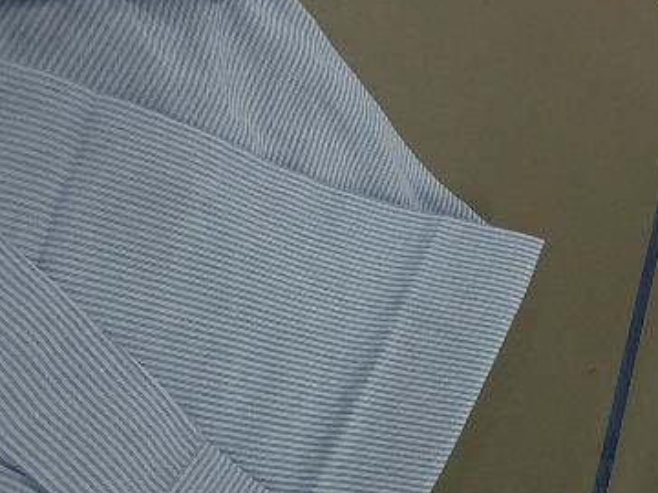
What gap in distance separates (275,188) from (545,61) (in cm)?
18.5

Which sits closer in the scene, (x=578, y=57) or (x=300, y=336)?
(x=300, y=336)

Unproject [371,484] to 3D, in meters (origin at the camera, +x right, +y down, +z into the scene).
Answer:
(0.017, 0.092, 0.324)

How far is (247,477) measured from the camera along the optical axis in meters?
0.30

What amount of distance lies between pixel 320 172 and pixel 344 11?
72 millimetres

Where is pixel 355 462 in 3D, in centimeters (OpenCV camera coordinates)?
(1.0, 8.4, 32.5)

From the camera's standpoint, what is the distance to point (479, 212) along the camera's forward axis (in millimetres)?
396

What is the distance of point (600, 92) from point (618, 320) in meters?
0.12

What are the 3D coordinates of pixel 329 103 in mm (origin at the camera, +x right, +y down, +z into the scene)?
(1, -59, 353)

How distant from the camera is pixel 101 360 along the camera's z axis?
0.28 meters

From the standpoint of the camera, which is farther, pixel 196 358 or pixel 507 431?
pixel 507 431

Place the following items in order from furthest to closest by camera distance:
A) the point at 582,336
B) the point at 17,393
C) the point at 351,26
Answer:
the point at 582,336 > the point at 351,26 > the point at 17,393

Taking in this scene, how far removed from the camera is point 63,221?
0.29 m

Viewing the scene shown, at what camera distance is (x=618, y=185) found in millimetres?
457

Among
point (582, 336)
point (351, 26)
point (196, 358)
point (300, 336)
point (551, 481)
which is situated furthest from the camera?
point (582, 336)

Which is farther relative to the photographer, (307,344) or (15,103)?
(307,344)

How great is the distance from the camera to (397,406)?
0.34m

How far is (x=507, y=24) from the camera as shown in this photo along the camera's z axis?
42.3cm

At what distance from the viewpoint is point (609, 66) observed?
46.5 centimetres

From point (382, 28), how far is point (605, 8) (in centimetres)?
16.4

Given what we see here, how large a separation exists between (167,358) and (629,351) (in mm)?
263

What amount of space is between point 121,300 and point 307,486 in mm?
97

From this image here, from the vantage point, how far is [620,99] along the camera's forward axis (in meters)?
0.47
